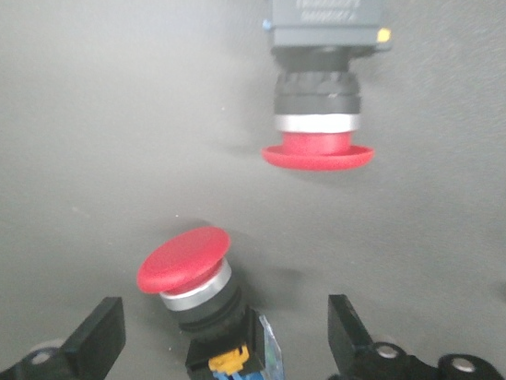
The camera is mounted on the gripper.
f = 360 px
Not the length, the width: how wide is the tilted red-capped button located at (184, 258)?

3.8 centimeters

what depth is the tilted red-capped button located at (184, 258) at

13.2 centimeters

